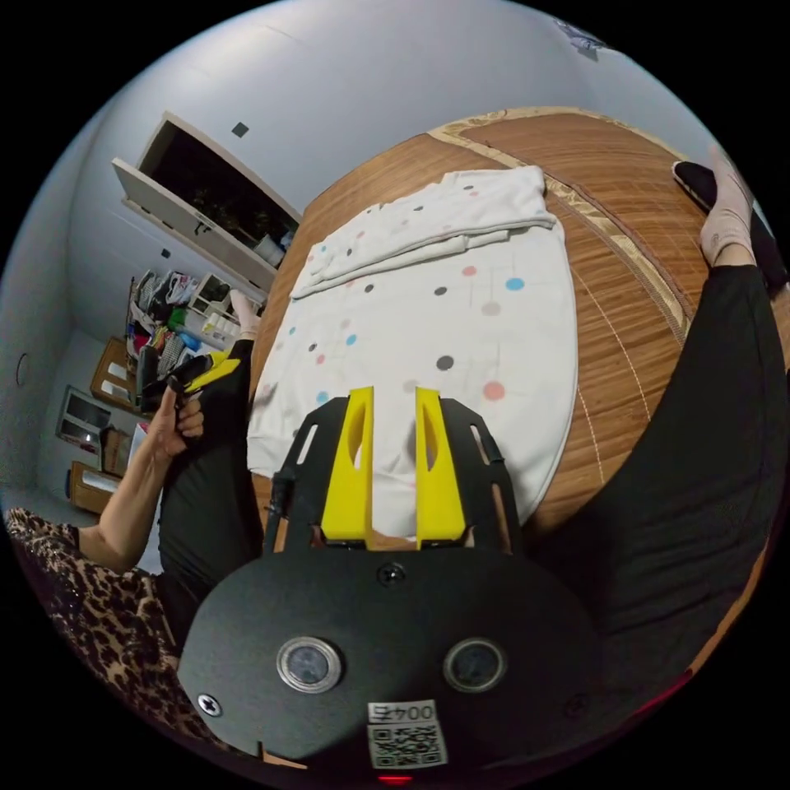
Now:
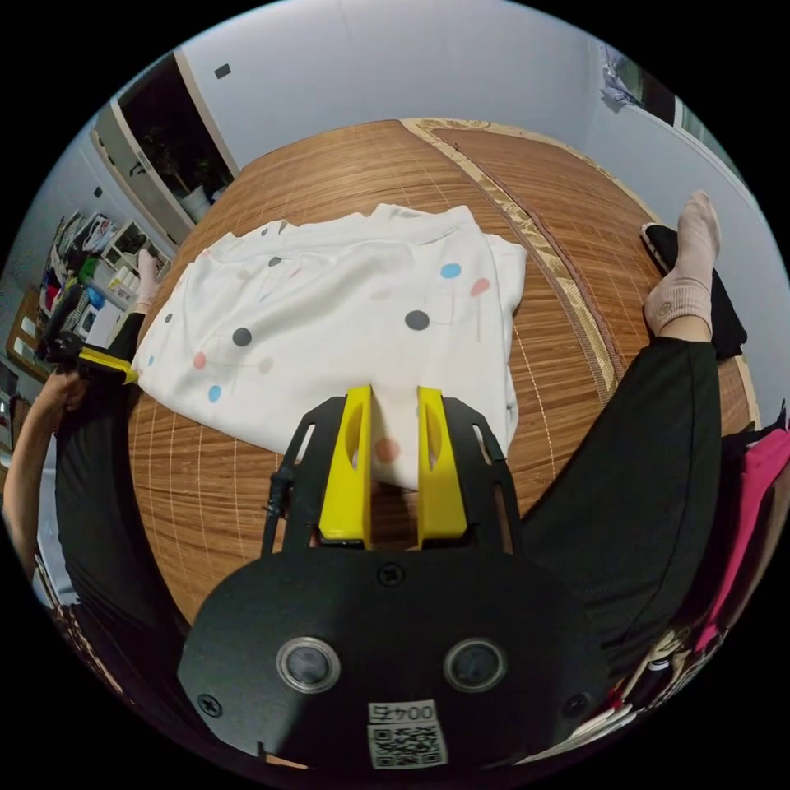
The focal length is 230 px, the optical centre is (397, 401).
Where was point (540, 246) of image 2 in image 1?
[588, 212]
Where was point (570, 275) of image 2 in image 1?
[621, 231]
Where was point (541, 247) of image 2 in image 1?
[590, 212]
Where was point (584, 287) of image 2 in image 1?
[637, 239]
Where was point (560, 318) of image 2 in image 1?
[621, 270]
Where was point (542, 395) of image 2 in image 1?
[621, 337]
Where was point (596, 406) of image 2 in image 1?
[673, 341]
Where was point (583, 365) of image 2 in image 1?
[652, 307]
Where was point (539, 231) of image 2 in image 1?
[584, 199]
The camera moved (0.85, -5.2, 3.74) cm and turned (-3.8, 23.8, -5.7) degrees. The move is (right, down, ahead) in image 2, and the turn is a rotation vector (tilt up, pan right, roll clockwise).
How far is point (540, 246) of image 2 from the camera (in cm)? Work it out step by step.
Same point in image 1: (588, 212)
Lens distortion: too large to triangulate
Depth ~ 25.0 cm
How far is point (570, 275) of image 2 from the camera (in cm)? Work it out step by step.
Same point in image 1: (621, 231)
Lens distortion: too large to triangulate
Depth ~ 23.2 cm
